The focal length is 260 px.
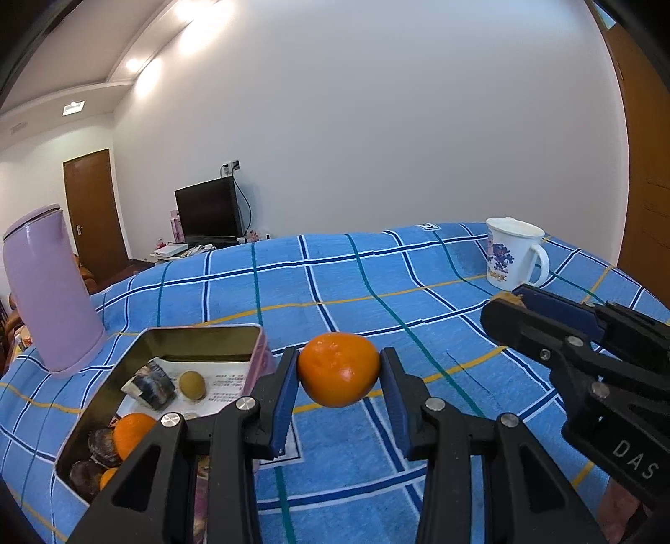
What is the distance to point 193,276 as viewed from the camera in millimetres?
350

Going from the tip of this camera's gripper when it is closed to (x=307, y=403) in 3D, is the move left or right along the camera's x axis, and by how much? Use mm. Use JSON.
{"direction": "left", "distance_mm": 24}

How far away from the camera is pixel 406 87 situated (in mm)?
981

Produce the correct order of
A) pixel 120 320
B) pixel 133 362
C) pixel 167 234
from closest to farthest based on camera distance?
pixel 133 362 → pixel 120 320 → pixel 167 234

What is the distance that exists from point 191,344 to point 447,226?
444mm

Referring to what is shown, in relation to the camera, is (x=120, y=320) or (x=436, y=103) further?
(x=436, y=103)

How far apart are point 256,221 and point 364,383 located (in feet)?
6.002

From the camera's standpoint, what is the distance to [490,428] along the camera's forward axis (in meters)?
0.064

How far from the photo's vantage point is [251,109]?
1.370m

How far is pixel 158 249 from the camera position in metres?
1.981

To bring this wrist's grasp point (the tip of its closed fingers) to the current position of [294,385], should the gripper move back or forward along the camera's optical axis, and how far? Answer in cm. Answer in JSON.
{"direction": "back", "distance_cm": 3.2}

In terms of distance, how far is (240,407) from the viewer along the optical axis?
7.3 cm

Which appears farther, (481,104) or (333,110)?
(333,110)

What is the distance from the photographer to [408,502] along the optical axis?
0.110 meters

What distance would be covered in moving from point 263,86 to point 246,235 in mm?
1098

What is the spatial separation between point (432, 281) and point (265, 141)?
61.39 inches

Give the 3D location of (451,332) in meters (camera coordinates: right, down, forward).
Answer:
(0.124, 0.048, 0.261)

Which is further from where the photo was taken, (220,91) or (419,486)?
(220,91)

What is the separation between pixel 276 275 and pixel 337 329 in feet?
0.455

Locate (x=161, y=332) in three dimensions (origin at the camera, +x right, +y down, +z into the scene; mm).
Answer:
(-188, 47, 225)

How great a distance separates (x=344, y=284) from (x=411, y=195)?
1.070 m

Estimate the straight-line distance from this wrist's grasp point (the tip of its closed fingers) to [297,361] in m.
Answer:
0.029

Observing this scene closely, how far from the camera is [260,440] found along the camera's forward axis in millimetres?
65

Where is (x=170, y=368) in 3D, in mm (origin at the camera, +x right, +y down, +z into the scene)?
(-183, 87, 228)

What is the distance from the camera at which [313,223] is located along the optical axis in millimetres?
1563

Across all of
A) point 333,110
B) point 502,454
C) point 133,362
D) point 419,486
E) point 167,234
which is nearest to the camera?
point 502,454

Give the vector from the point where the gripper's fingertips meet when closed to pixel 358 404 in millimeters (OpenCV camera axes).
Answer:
(17, 57, 58)
